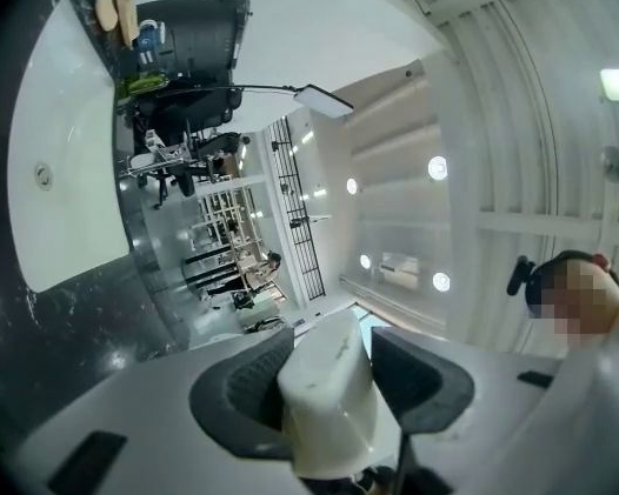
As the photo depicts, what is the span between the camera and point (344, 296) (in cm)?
720.3

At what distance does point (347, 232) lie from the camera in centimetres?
769.2

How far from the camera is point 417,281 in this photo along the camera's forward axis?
5.525 m

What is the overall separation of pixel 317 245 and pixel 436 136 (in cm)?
569.6

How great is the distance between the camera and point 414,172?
4.862 meters

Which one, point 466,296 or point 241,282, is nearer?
point 466,296

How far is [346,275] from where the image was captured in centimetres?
799.8

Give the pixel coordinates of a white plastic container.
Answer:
(331, 397)

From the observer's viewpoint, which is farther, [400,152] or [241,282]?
[400,152]

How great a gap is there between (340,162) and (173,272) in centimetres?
685.9

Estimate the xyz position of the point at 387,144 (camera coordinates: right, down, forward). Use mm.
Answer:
(2721, -3716, 5372)

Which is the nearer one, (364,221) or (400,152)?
(400,152)

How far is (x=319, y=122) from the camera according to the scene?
6084mm

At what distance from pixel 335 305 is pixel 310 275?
61.84 inches

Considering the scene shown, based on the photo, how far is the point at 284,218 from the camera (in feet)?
21.028

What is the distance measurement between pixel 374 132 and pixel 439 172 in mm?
3428

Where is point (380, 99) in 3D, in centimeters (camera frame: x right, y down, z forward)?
(232.5, -514.3, 469.0)

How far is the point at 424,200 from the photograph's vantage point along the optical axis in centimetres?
476.0
